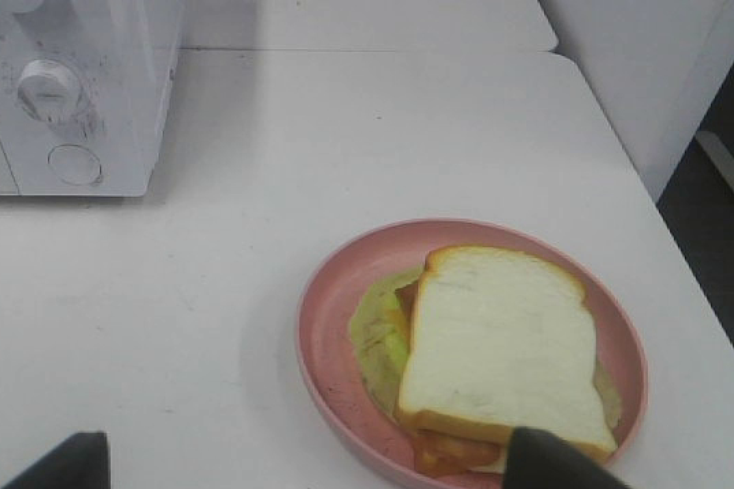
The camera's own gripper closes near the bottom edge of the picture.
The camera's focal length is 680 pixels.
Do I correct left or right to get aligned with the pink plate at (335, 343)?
Relative to my fingers, the pink plate at (335, 343) is on my right.

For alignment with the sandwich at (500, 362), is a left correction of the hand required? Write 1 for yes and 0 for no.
0

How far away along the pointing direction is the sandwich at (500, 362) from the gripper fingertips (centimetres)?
Measured along the approach axis, the fingertips are short of the sandwich at (500, 362) by 23.3 centimeters.

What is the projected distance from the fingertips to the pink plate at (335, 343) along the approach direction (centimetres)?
Measured along the approach axis, the fingertips are short of the pink plate at (335, 343) by 29.4 centimeters.

